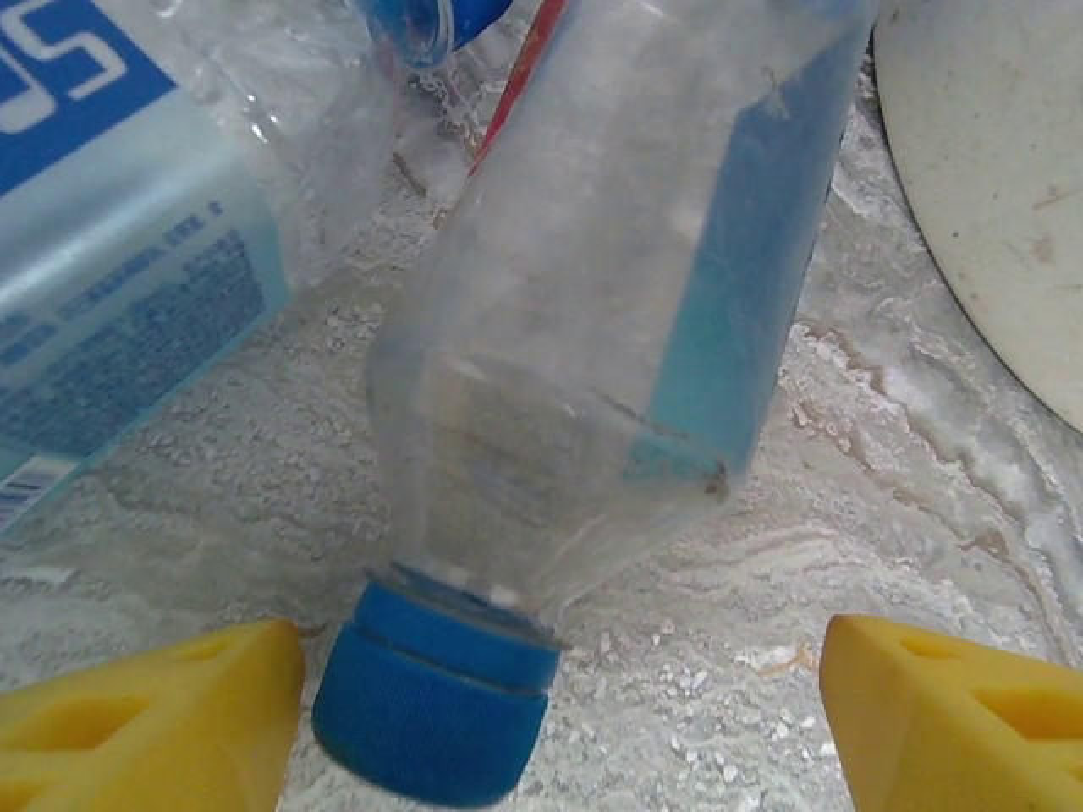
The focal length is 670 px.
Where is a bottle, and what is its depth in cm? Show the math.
Location: (577, 351)
Edge pixels: (380, 326), (759, 431)
Span in the image = √((759 − 380)² + (431 − 326)²) = 393 px
True span ≈ 5.4 cm
Distance = focal length × true span / span in the image = 670 × 5.4 / 393 = 9.2 cm
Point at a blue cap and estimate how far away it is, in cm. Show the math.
Location: (430, 701)
Edge pixels: (330, 656), (537, 734)
Span in the image = √((537 − 330)² + (734 − 656)²) = 221 px
True span ≈ 2.9 cm
Distance = focal length × true span / span in the image = 670 × 2.9 / 221 = 8.8 cm
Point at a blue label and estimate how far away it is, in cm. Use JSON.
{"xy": [76, 76], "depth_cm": 6.5}
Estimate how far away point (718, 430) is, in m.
0.088
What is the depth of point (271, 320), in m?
0.121
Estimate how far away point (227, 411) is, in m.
0.116
